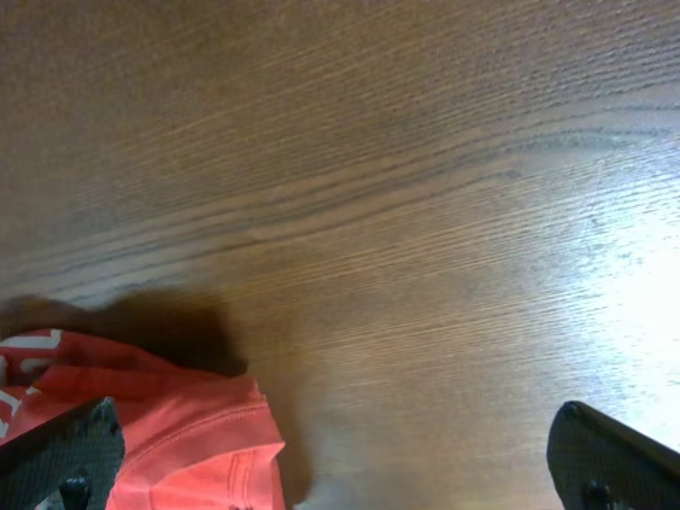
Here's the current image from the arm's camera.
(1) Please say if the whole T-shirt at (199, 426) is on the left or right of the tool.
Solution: Left
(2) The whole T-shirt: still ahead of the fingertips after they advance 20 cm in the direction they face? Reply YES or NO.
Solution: NO
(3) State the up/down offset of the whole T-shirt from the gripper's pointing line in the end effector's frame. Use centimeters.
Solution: 10.3 cm down
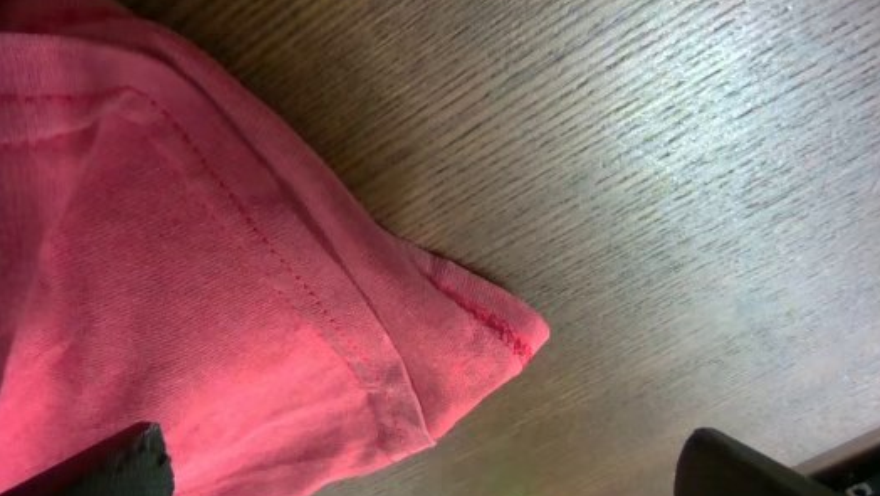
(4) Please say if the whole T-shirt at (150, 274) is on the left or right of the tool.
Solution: Left
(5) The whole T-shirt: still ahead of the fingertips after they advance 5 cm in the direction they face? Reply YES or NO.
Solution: NO
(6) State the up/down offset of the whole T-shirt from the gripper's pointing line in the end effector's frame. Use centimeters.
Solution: 1.6 cm up
